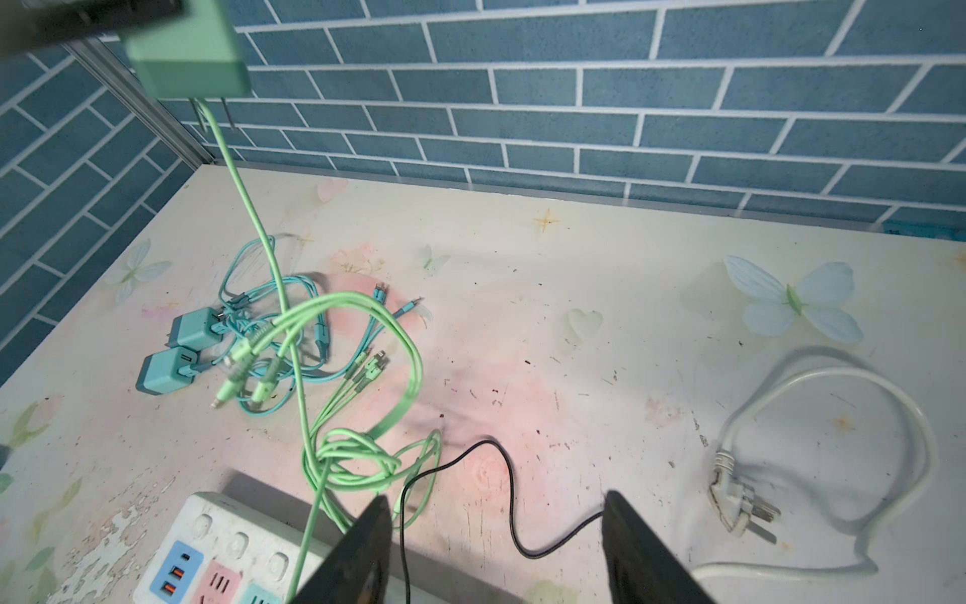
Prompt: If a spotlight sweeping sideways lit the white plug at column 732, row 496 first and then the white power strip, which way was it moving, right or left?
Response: Left.

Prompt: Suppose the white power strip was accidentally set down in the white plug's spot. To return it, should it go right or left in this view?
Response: Left.

